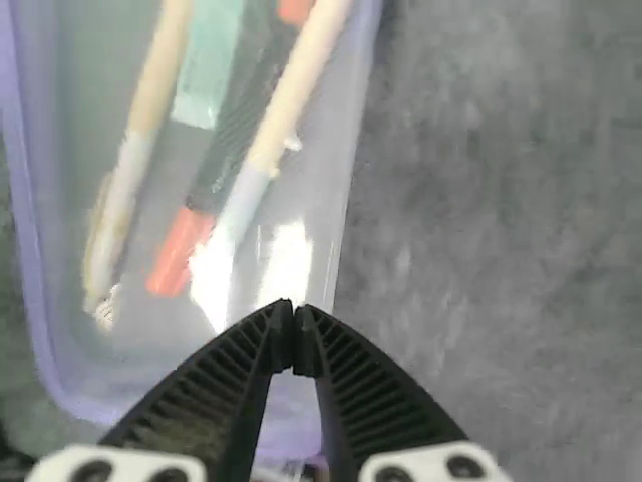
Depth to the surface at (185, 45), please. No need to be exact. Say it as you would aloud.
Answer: Seven inches.
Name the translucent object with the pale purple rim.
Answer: a plastic container
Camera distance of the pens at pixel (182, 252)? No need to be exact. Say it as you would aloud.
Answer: Eight inches.
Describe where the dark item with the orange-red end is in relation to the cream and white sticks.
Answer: It lies between the two cream and white sticks.
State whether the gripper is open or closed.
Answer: The gripper is closed, with its black finger tips together.
